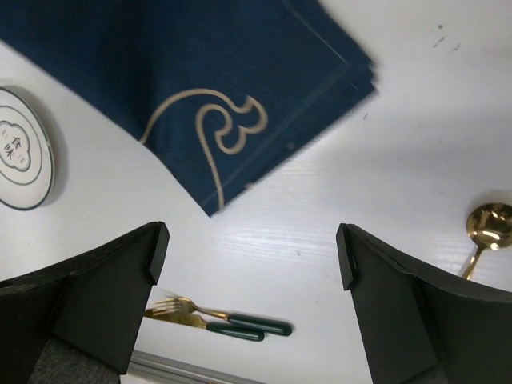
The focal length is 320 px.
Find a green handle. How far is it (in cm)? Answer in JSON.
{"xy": [276, 327], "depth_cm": 37.6}
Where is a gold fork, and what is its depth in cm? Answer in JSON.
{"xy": [180, 304], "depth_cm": 43.0}
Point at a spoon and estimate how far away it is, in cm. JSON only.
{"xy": [490, 223], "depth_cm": 27.0}
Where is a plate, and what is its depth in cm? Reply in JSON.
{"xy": [27, 162], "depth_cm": 46.2}
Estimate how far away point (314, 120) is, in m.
0.30
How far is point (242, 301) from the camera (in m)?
0.39
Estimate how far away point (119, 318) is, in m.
0.11
